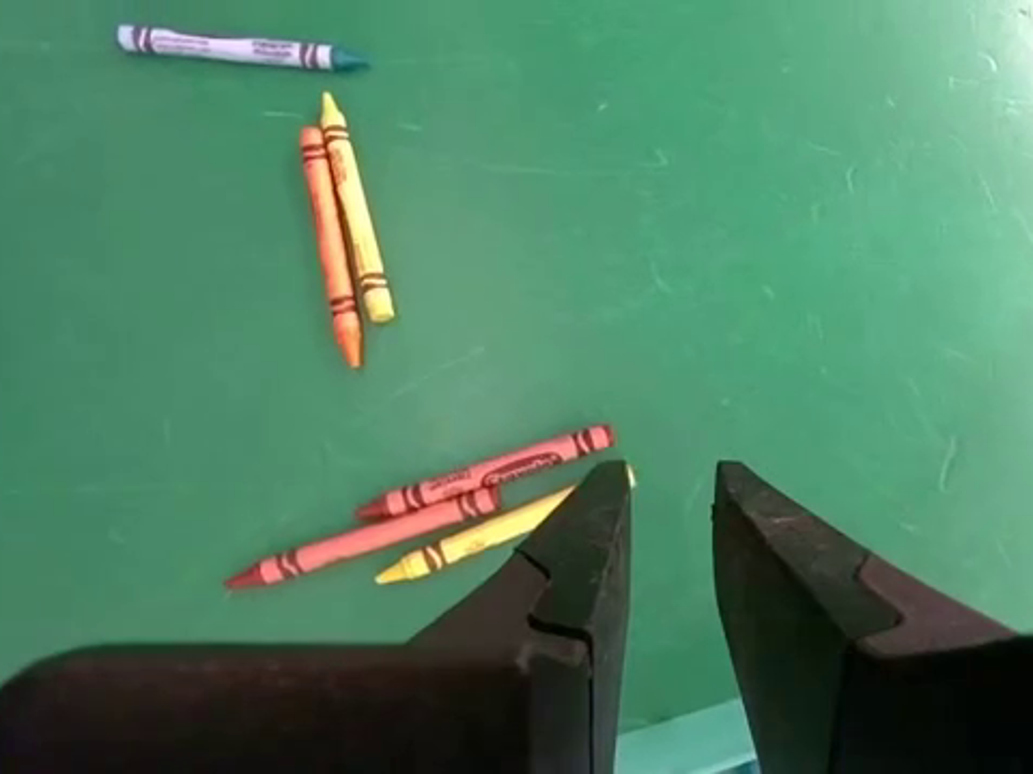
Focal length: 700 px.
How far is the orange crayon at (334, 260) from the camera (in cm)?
26.4
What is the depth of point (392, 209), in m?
0.262
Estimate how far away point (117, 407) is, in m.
0.238
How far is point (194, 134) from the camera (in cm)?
26.1
